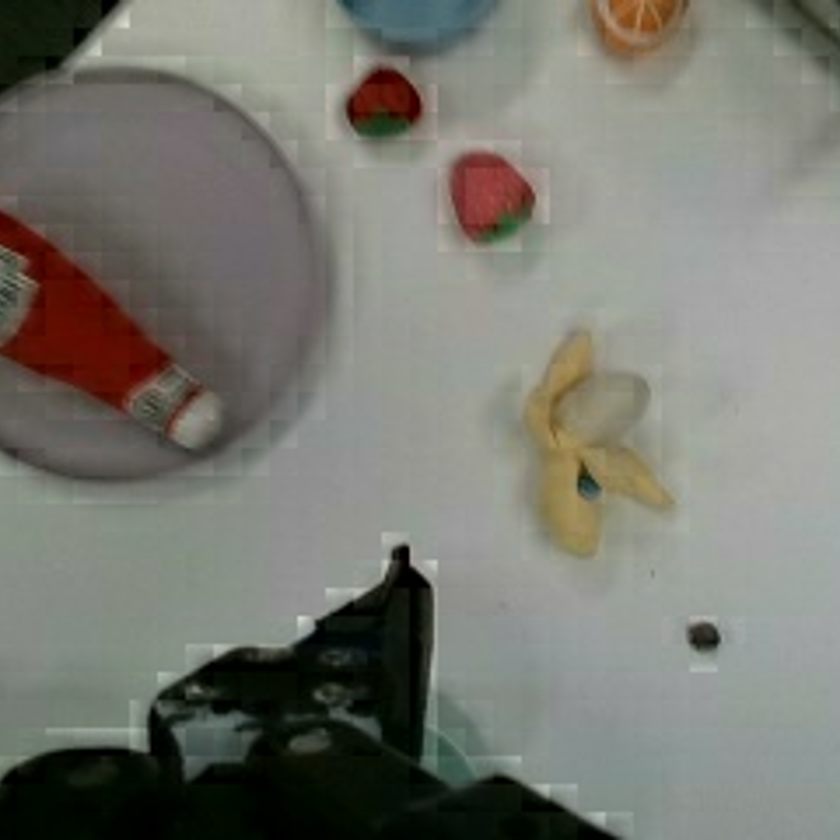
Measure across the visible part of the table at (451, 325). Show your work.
Real span ≈ 39.0 cm
Opposite edges: (451, 54), (451, 740)
Apparent span = 740 − 54 = 686 px
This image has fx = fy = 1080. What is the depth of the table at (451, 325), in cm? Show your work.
Depth = focal length × real span ÷ apparent span = 1080 × 39.0 ÷ 686 = 61.4 cm
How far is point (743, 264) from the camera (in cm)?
62.1
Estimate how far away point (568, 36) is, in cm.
61.1
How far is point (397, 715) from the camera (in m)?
0.11
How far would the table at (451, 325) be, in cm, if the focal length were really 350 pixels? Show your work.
Depth = focal length × real span ÷ apparent span = 350 × 39.0 ÷ 686 = 19.9 cm
